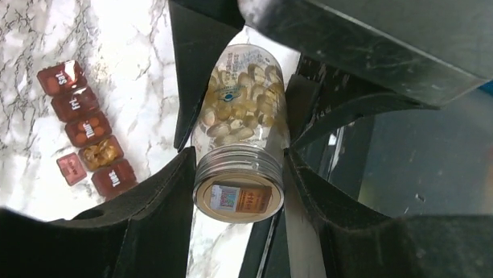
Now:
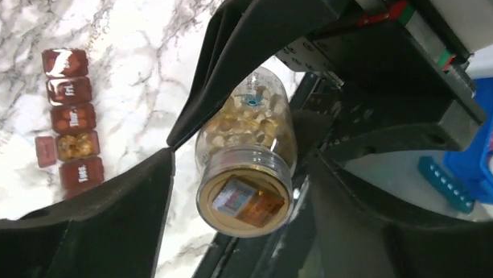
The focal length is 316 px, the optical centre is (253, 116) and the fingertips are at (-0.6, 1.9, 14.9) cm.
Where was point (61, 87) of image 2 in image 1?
[66, 103]
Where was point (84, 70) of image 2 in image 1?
[83, 79]
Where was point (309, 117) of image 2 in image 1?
[301, 85]
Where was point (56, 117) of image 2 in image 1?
[73, 132]
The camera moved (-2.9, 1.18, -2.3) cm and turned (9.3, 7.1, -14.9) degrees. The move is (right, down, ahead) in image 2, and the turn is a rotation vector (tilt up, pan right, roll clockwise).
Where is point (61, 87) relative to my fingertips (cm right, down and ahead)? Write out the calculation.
In image 1: (66, 103)
Lens distortion: small
Corrected for the turn = (66, 103) rotated by (-9.3, -7.1, 14.9) degrees = (14, 98)
Disparity in x = 14 - 61 = -47 px
Pixels from centre = 14 - 253 = -239 px
Depth = (focal length * move right - pixels from centre * move ahead) / disparity = (316 * (-2.9) - (-239) * (-2.3)) / (-47) = (-916.4 - 549.7) / (-47) = -1466.1 / (-47) = 31.2 cm
Right of the camera ≈ -19.2 cm
Down from the camera ≈ -2.9 cm
Offset = (right, down, depth) - fingertips = (-19.2, -2.9, 31.2) - (-0.6, 1.9, 14.9) = (-18.6, -4.8, 16.3) cm
Would the fingertips close on that exact spot? no
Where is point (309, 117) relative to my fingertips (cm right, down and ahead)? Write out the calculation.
In image 1: (301, 85)
Lens distortion: small
Corrected for the turn = (301, 85) rotated by (-9.3, -7.1, 14.9) degrees = (261, 144)
Disparity in x = 261 - 309 = -48 px
Pixels from centre = 261 - 253 = 8 px
Depth = (focal length * move right - pixels from centre * move ahead) / disparity = (316 * (-2.9) - 8 * (-2.3)) / (-48) = (-916.4 - (-18.4)) / (-48) = -898 / (-48) = 18.7 cm
Right of the camera = (x - centre x) * depth / focal length = (309 - 253) * 18.7 / 316 = 3.3 cm
Down from the camera = (y - centre y) * depth / focal length = (117 - 116) * 18.7 / 316 = 0.1 cm
Offset = (right, down, depth) - fingertips = (3.3, 0.1, 18.7) - (-0.6, 1.9, 14.9) = (3.9, -1.8, 3.8) cm
Would the fingertips close on that exact spot? no
